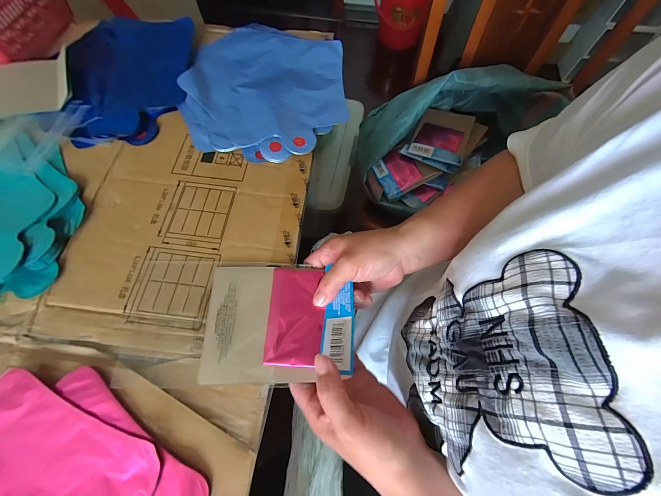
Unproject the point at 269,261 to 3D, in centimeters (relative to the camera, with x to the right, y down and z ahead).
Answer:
(-6.7, 1.5, 31.6)

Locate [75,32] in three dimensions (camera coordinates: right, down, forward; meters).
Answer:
(-0.434, -0.367, 0.491)

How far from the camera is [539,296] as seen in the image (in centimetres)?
15.3

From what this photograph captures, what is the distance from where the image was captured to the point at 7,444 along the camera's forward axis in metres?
0.240

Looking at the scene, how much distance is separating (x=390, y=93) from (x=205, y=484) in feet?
6.838

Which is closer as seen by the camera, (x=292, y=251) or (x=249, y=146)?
(x=292, y=251)

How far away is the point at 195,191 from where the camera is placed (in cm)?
35.2

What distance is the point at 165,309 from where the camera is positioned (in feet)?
0.966

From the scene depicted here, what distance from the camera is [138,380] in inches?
10.46

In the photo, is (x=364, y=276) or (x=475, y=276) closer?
(x=475, y=276)

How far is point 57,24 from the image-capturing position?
48.0 centimetres

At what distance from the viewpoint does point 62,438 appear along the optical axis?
241 millimetres

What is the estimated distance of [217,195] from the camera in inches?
13.80

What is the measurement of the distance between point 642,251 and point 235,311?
11.49 inches

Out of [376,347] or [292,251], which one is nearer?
[292,251]

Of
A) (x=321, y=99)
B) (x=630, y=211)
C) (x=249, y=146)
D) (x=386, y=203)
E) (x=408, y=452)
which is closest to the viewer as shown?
(x=630, y=211)

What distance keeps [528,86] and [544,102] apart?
0.174 ft

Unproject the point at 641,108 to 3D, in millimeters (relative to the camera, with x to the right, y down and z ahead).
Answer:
(176, -79, 164)

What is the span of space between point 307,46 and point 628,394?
539 millimetres

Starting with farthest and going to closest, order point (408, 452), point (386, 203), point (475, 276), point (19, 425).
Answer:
point (386, 203), point (19, 425), point (408, 452), point (475, 276)

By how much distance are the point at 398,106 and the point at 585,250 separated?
624mm

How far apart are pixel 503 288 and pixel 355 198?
115.3 cm

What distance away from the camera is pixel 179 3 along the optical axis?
1326mm
